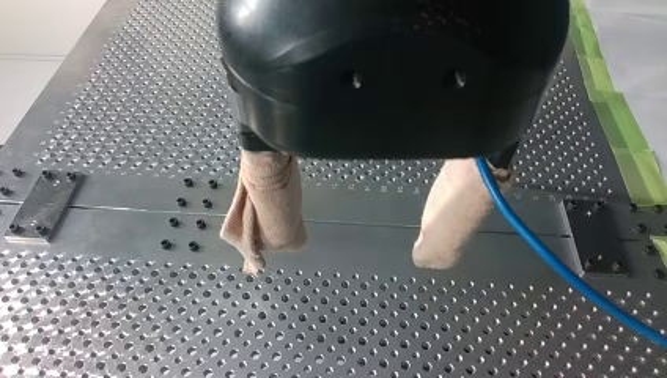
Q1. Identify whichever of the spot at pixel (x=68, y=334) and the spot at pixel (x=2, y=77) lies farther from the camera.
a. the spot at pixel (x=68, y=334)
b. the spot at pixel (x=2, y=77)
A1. b

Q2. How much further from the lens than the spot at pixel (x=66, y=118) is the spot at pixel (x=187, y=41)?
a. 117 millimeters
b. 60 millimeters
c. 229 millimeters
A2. a

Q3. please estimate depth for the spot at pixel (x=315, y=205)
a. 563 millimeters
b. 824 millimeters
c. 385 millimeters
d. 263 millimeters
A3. a

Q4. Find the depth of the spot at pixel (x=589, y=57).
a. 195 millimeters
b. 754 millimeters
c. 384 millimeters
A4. b

